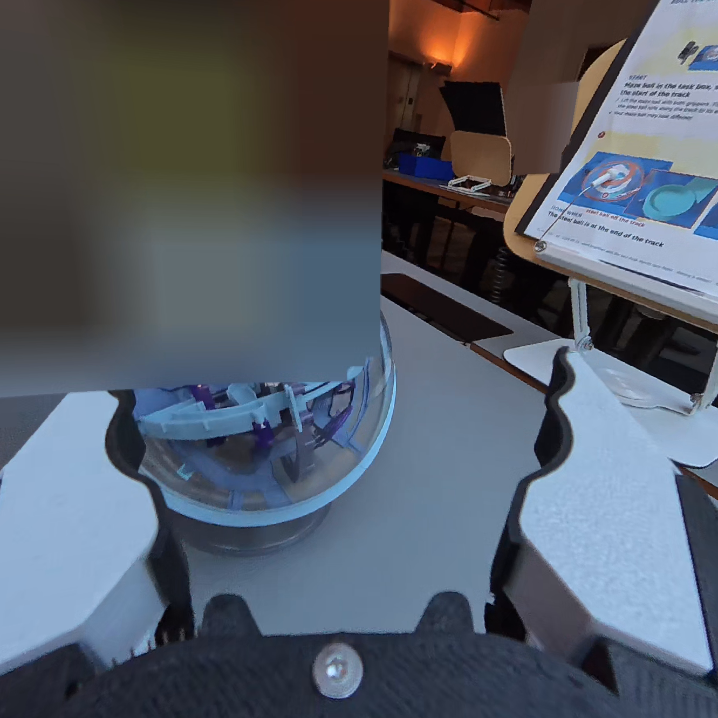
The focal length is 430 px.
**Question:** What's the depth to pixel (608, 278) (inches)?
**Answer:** around 16.1 in

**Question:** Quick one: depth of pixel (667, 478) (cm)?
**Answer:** around 8.1 cm

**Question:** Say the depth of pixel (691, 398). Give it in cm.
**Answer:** around 47.1 cm

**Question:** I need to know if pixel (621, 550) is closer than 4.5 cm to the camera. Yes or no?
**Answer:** no

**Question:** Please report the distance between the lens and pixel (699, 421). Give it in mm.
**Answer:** around 470 mm

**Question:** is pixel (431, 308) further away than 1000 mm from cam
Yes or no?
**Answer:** no

